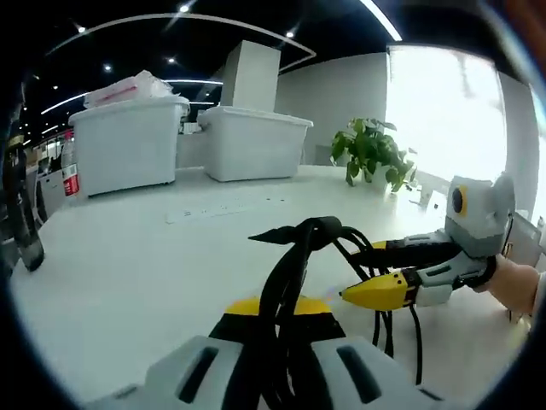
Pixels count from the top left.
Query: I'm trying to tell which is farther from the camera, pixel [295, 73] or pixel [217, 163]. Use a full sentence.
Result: Between pixel [295, 73] and pixel [217, 163], the object deeper in the scene is pixel [295, 73].
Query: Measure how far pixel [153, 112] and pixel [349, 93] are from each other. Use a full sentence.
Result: Pixel [153, 112] and pixel [349, 93] sit about 2.80 meters from each other.
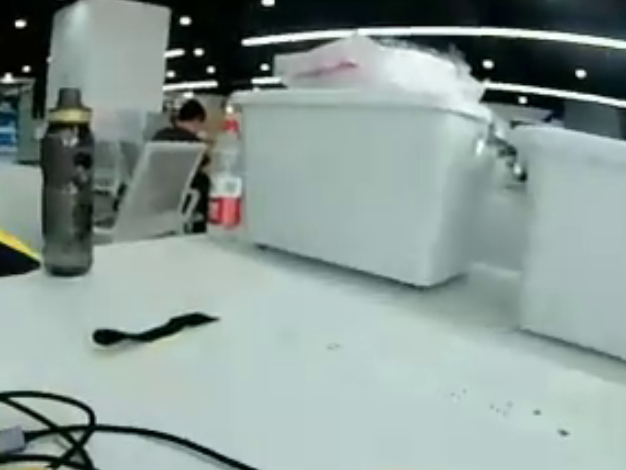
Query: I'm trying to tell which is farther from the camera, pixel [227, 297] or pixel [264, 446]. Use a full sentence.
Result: Between pixel [227, 297] and pixel [264, 446], the object deeper in the scene is pixel [227, 297].
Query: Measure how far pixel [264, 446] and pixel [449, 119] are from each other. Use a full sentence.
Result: Pixel [264, 446] and pixel [449, 119] sit about 0.47 meters from each other.
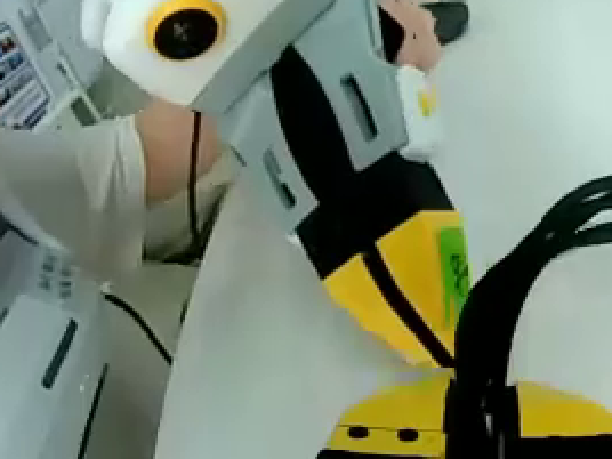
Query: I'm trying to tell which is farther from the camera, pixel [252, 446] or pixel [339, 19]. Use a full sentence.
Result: Between pixel [252, 446] and pixel [339, 19], the object deeper in the scene is pixel [252, 446].
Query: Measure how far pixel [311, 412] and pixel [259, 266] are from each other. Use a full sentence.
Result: Pixel [311, 412] and pixel [259, 266] sit about 0.11 meters from each other.
